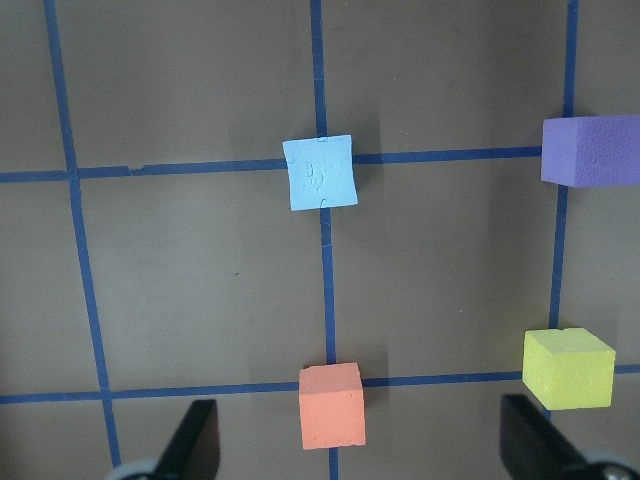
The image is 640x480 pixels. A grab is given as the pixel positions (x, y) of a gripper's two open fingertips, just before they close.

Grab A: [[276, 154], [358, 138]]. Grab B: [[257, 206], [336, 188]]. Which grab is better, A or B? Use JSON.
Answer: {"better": "A", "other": "finger_hits_object"}

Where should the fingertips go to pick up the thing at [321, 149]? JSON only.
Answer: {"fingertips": [[278, 175], [361, 166]]}

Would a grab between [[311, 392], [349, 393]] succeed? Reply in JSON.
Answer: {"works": false, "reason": "too_narrow"}

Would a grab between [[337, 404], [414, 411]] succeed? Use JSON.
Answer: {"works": false, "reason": "finger_hits_object"}

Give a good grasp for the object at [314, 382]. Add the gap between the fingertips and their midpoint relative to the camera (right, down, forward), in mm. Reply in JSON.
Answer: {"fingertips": [[291, 405], [371, 400]], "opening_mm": 81, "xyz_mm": [9, 165, 470]}

